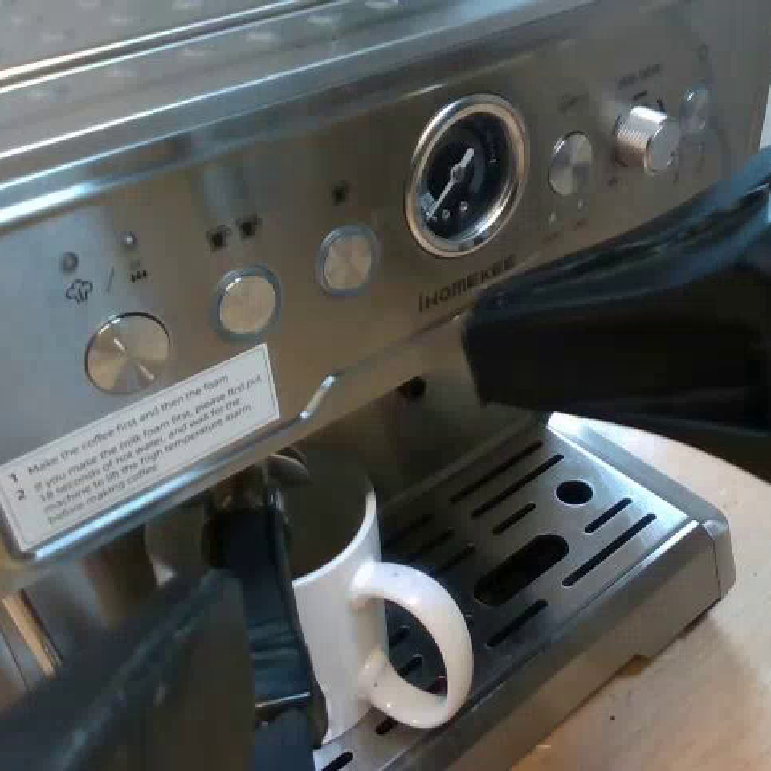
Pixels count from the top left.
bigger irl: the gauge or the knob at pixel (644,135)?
the gauge

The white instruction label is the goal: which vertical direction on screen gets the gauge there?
down

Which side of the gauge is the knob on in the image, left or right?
right

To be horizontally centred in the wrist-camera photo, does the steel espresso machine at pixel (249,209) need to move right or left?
right

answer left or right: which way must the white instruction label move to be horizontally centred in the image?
right

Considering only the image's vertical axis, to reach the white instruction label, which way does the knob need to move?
down

